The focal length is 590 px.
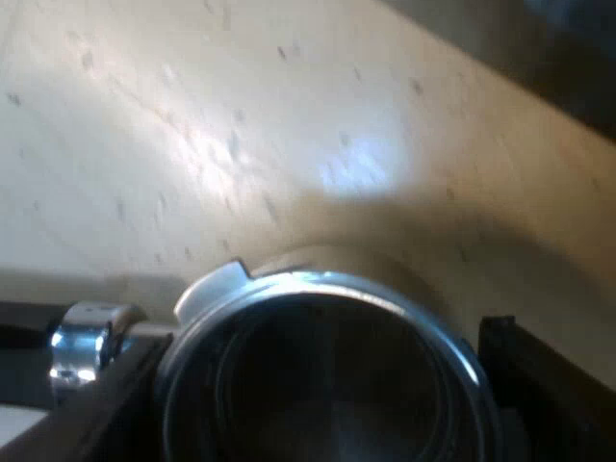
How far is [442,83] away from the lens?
0.391 feet

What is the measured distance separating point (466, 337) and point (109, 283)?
87 millimetres

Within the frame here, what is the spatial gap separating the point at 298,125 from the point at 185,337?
53 mm

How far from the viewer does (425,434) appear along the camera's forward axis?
0.127m

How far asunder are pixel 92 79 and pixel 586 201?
0.360 ft

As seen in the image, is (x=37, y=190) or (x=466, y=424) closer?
(x=466, y=424)

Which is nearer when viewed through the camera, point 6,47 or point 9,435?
point 6,47

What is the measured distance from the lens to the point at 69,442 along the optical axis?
0.243ft

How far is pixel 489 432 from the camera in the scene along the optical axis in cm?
9.8

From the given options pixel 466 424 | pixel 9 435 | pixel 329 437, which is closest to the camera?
pixel 466 424

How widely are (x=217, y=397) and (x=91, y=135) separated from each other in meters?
0.067

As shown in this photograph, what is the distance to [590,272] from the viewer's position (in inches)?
4.84

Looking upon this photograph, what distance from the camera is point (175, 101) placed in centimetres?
13.2

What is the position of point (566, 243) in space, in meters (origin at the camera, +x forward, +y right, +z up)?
(0.122, 0.052, 0.000)

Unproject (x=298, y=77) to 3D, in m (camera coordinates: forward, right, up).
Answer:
(0.125, -0.004, 0.035)

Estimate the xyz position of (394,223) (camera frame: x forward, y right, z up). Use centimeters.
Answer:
(12.9, 1.7, 0.4)

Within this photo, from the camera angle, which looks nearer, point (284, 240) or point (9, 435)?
point (284, 240)

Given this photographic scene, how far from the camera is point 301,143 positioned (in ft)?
0.421

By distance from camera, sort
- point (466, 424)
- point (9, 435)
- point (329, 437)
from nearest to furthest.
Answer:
point (466, 424), point (329, 437), point (9, 435)

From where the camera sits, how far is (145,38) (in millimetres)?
129

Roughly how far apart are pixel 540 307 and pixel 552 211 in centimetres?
2.1

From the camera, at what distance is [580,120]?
11.6 centimetres

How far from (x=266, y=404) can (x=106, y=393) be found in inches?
1.90
